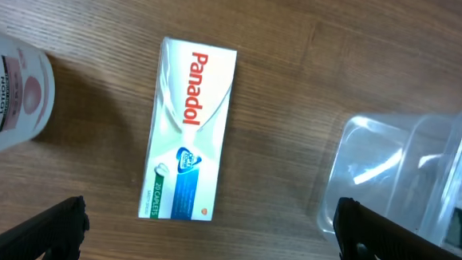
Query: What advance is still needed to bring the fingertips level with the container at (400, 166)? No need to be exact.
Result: 5 inches
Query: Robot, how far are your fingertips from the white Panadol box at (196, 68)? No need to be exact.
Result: 4 inches
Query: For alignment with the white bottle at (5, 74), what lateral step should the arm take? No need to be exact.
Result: 4 inches left
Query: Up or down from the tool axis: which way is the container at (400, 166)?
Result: Down
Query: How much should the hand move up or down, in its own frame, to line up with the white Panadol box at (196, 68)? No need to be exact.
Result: 1 inch up
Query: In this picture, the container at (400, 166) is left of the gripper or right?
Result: Right
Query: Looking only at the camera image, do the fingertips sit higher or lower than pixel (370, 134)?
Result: Lower
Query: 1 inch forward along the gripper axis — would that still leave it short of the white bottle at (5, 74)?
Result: Yes
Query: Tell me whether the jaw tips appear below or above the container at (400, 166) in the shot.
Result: Below
